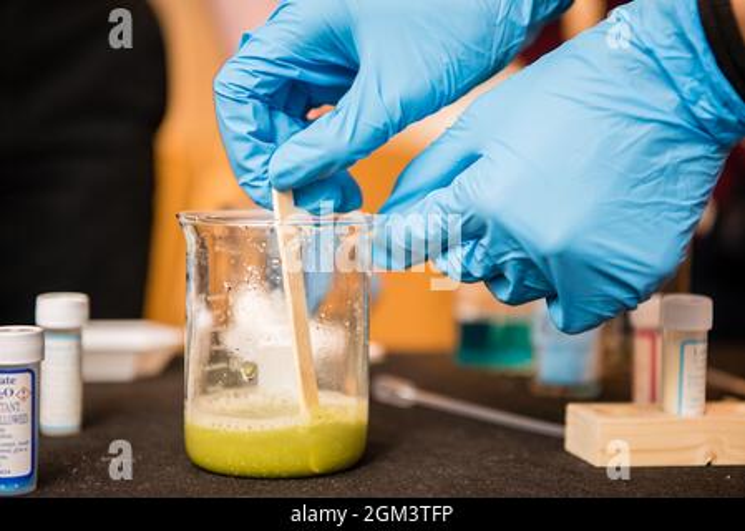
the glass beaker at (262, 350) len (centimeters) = 9.4
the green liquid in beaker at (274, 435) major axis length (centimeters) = 6.3
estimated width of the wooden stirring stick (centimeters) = 0.6
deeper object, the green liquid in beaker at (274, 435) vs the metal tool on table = metal tool on table
